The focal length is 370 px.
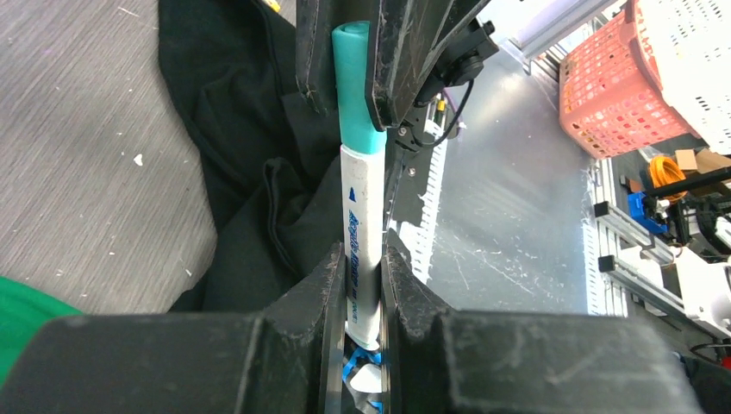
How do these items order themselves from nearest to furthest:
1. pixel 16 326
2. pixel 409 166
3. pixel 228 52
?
pixel 16 326
pixel 228 52
pixel 409 166

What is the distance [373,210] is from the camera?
0.114m

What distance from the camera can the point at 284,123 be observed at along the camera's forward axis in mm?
372

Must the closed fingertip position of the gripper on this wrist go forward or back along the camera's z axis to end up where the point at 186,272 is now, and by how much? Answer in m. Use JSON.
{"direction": "forward", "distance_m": 0.161}

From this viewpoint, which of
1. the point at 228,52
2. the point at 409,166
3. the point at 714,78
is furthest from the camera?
the point at 714,78

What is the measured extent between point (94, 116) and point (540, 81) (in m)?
0.761

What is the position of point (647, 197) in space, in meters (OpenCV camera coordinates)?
(2.069, -0.089, 2.700)

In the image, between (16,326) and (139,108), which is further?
(139,108)

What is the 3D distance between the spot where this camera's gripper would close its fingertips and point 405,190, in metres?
0.322

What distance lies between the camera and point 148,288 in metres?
0.293

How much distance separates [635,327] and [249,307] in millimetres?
256

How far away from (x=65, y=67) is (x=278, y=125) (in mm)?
180

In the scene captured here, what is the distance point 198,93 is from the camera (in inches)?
13.61

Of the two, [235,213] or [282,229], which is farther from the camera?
[235,213]

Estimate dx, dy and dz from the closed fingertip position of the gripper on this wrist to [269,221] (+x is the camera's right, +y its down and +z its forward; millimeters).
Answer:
(-74, -8, 148)

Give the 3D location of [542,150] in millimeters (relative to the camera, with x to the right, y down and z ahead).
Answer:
(324, -107, 677)

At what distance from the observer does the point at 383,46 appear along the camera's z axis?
0.249ft

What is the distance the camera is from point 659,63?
603 millimetres

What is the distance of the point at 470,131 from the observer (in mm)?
578

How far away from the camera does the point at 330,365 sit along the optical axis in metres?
0.078

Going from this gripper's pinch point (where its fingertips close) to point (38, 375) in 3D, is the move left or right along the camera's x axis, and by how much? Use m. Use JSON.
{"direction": "left", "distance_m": 0.025}

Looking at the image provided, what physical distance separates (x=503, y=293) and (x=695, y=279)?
0.545 meters

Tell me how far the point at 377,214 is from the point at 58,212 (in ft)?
0.933

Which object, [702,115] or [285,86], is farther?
[702,115]

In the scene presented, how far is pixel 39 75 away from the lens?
11.70 inches

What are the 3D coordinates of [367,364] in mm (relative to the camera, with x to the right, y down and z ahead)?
(2, 141, 339)

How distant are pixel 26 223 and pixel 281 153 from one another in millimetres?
204
